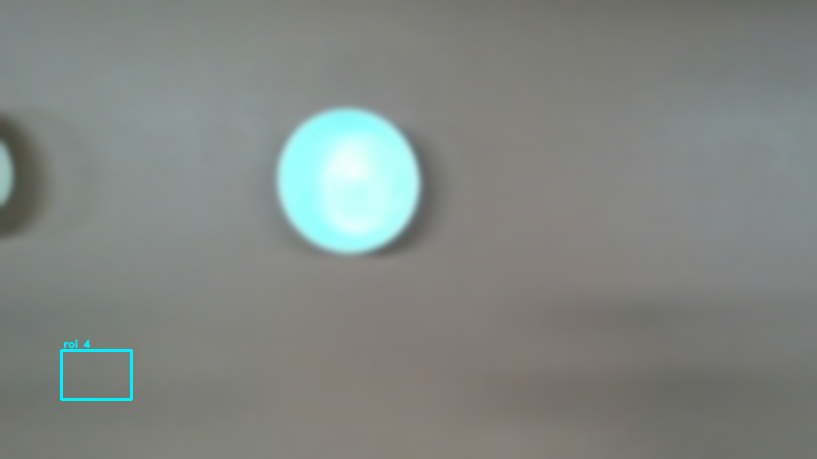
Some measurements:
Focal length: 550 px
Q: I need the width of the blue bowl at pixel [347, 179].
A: roughly 5 inches
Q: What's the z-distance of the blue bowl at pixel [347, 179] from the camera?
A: roughly 20 inches
